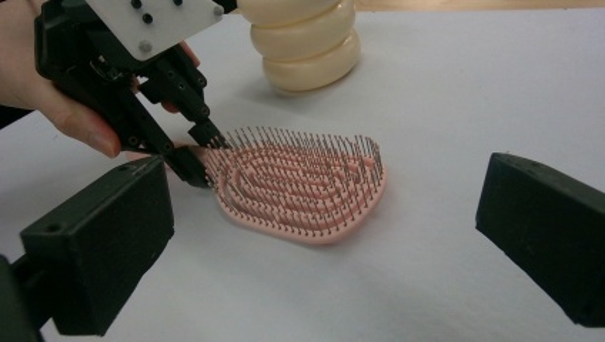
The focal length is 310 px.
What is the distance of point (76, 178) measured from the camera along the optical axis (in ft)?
1.01

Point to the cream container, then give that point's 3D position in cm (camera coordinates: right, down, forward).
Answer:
(303, 43), at (0.1, -11.0, 26.9)

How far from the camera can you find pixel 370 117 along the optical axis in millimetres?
250

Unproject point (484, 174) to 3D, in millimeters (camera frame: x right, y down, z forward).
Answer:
(108, 2, 182)

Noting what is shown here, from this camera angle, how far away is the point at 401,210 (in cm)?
18.1

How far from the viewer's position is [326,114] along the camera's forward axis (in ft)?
0.89

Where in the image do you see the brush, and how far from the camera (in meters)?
(300,187), 0.207 meters

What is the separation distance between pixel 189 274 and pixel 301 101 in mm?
182

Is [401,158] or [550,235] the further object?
[401,158]

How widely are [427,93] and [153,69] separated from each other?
20.7cm

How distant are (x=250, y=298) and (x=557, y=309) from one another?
139 mm

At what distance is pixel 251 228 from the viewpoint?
0.662 ft

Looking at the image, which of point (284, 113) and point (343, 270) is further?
point (284, 113)

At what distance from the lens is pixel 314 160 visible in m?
0.23

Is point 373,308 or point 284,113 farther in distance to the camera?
point 284,113

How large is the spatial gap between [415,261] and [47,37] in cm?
21.8

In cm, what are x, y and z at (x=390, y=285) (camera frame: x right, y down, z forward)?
(4.3, 5.7, 15.2)

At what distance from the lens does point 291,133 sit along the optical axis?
0.867 ft

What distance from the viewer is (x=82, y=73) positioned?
0.556 feet
